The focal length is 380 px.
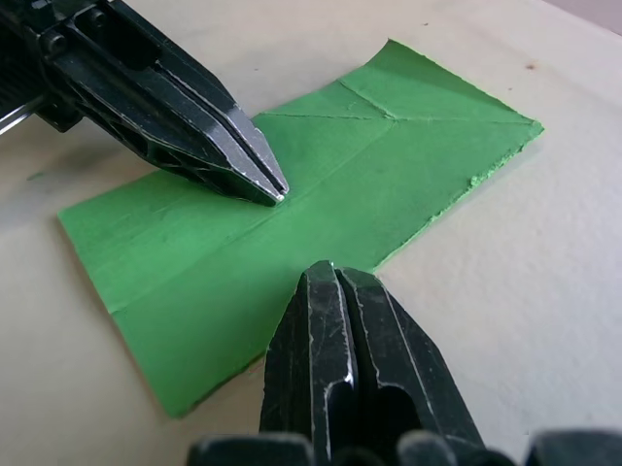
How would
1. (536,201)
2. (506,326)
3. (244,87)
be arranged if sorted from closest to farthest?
(506,326)
(536,201)
(244,87)

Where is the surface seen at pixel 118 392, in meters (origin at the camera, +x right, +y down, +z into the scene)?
(-0.047, 0.039, 0.091)

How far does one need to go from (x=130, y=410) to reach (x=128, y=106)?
3.23 inches

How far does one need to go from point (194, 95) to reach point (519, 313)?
0.368ft

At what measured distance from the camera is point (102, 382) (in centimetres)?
9.3

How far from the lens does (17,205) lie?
0.125 meters

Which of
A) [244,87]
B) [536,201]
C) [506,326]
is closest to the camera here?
[506,326]

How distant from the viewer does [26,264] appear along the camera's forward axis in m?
0.113

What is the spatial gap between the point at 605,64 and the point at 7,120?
229 millimetres

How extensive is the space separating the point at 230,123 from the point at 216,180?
0.018 m

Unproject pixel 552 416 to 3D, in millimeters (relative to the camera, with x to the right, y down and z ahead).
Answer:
(56, 43, 87)

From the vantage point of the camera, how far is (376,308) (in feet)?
0.240

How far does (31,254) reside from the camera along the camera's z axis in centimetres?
11.5

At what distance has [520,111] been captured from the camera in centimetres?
14.6

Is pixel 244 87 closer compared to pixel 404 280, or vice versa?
pixel 404 280

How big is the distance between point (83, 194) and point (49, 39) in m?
0.048

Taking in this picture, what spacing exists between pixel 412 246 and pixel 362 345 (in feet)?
0.181

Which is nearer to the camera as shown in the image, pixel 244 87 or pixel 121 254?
pixel 121 254

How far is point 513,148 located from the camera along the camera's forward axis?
0.133 metres

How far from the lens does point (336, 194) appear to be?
12.3 centimetres

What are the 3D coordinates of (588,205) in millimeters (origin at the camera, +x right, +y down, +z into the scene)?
(90, -8, 121)

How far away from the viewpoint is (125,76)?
0.108 meters

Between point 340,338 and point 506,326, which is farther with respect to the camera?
point 506,326
